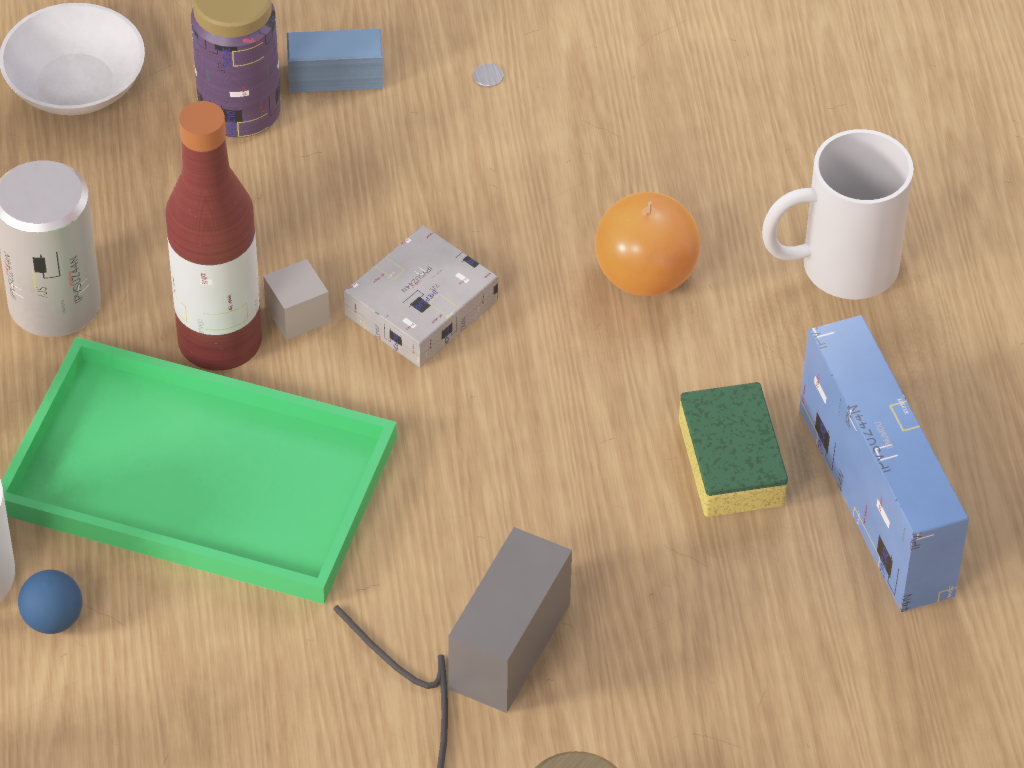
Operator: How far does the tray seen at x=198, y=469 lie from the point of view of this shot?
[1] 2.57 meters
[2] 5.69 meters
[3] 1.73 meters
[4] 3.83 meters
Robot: [1]
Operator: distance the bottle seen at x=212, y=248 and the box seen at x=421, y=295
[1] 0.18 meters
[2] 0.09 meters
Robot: [1]
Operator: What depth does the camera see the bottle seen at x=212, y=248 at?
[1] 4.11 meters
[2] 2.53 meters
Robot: [2]
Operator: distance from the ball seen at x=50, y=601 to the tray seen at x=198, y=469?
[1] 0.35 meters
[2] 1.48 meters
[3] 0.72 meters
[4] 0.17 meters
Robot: [4]
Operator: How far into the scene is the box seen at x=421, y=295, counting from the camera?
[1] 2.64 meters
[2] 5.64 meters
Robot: [1]
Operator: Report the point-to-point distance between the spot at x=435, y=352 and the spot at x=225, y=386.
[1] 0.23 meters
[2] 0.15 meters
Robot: [2]
